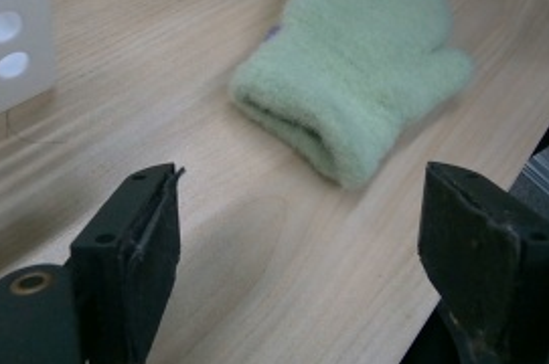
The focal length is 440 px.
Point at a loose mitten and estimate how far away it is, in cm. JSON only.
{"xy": [355, 71], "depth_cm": 17.2}
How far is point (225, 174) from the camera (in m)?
0.150
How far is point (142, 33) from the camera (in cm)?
16.8
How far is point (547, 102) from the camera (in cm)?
22.5
